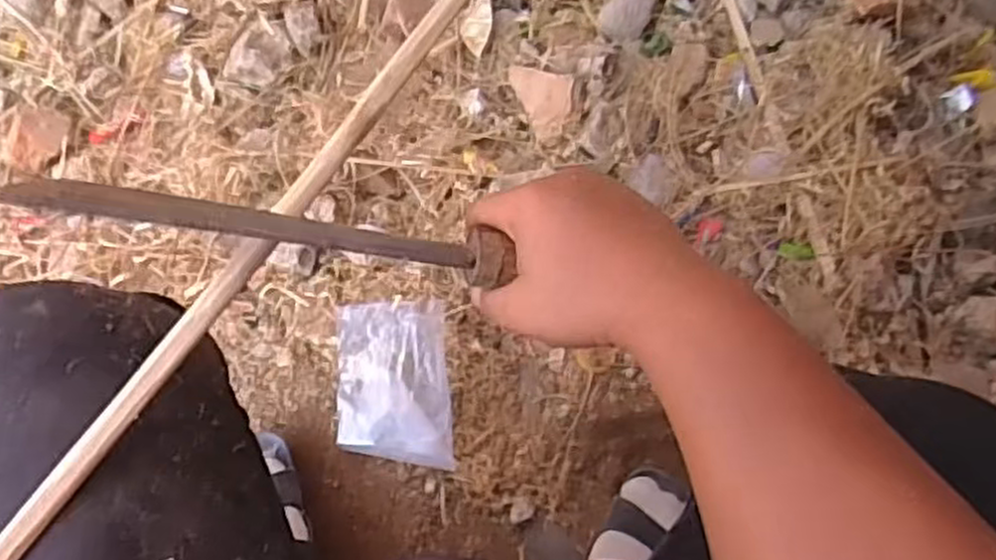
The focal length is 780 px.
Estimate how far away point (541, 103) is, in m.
0.852
